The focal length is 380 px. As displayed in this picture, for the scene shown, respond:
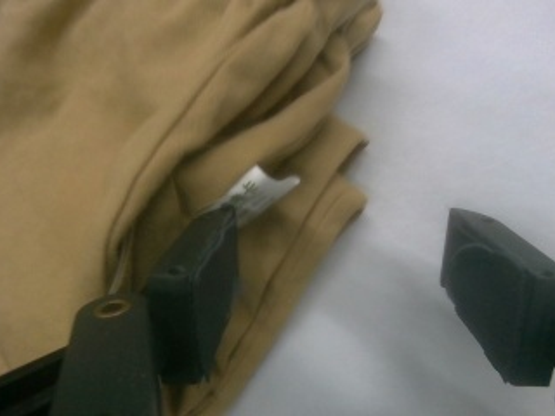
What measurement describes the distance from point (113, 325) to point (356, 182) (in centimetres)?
9.6

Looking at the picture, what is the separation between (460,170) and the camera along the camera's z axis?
0.425 ft

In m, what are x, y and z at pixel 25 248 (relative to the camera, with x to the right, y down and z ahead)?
(-0.073, 0.012, 0.115)

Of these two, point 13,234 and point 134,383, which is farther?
point 13,234

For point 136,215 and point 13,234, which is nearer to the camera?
point 136,215

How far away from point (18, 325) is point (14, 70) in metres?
0.09

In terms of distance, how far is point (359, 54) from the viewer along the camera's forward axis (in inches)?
6.13

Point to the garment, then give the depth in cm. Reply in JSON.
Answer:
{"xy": [85, 130], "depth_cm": 12.8}

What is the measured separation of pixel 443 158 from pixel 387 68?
4.6cm

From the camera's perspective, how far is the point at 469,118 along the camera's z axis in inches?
5.34

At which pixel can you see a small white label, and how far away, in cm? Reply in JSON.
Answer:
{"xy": [264, 189], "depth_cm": 9.9}

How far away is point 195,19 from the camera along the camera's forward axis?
0.376 feet

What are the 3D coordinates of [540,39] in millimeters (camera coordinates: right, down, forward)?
(104, -67, 141)

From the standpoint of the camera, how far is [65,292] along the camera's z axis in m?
0.10

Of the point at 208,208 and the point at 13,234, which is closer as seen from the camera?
the point at 208,208

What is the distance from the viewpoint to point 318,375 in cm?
11.7

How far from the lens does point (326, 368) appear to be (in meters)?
0.12

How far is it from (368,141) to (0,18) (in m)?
0.14

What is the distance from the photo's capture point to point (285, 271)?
10.9 cm
